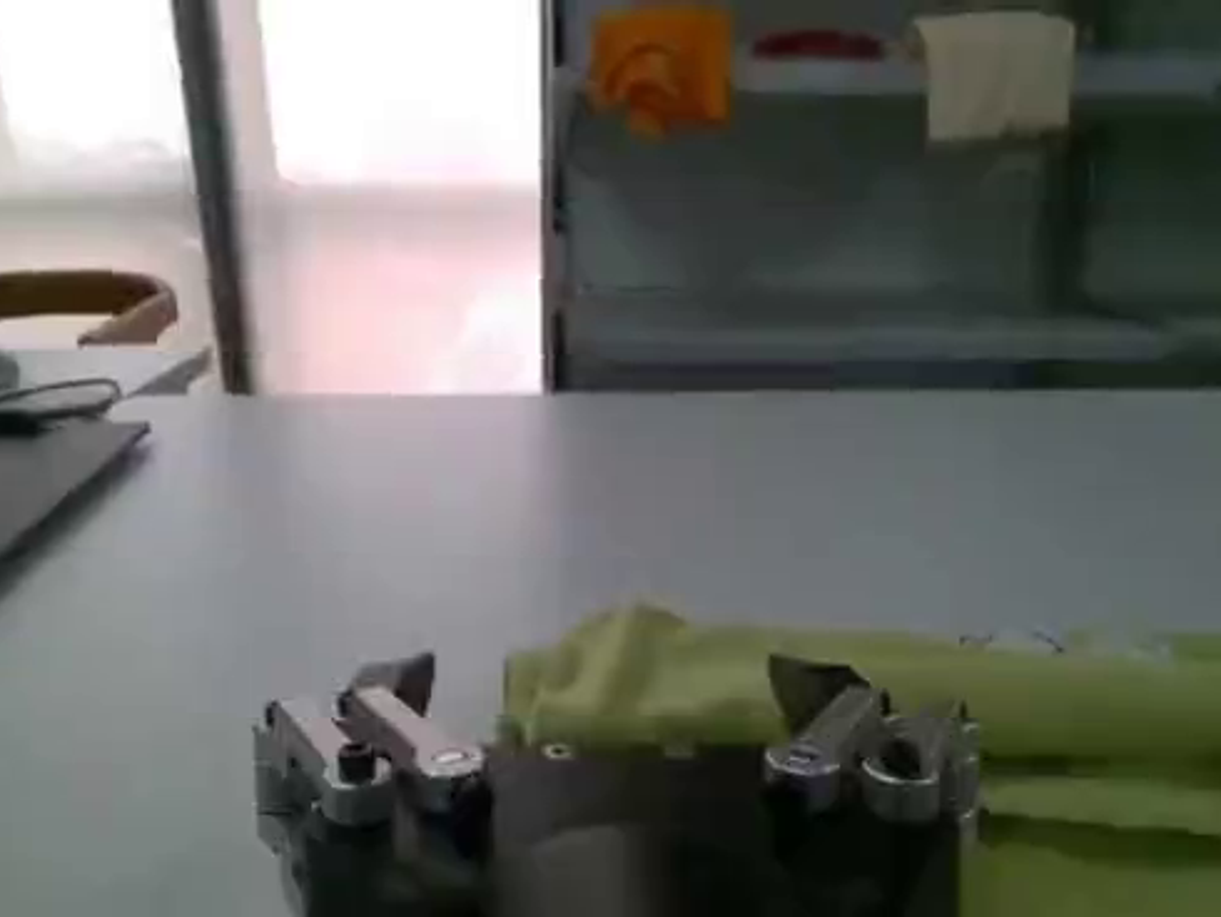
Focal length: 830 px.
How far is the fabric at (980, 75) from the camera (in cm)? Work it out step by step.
Actual size ≈ 19.5 cm
Opposite edges: (927, 80), (1071, 68)
Apparent size = √((1071 − 927)² + (80 − 68)²) = 144 px
Distance from the camera = focal length × actual size ÷ apparent size = 830 × 19.5 ÷ 144 = 112.4 cm
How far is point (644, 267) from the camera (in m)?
1.520
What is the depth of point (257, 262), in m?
1.737
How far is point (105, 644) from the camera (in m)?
0.315
